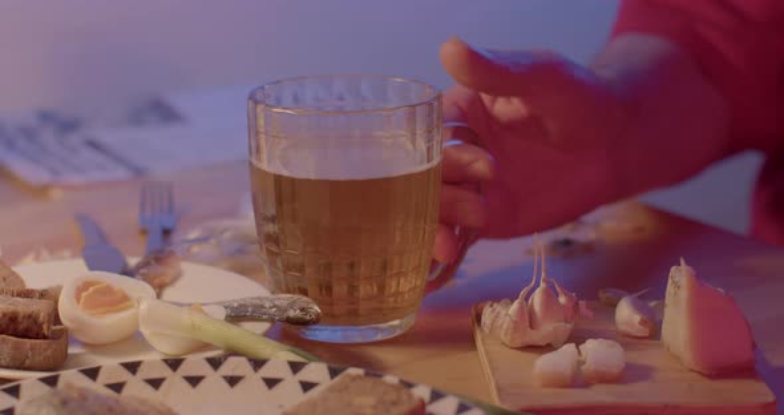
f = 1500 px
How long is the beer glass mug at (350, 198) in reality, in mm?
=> ~133 mm.
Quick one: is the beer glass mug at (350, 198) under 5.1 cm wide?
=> No.
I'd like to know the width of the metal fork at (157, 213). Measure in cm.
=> ~2.4 cm.
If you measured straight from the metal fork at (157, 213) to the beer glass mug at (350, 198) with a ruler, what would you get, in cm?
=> ~28.9 cm.
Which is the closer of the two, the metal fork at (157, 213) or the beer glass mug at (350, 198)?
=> The beer glass mug.
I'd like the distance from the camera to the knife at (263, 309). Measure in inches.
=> ~28.5 in.
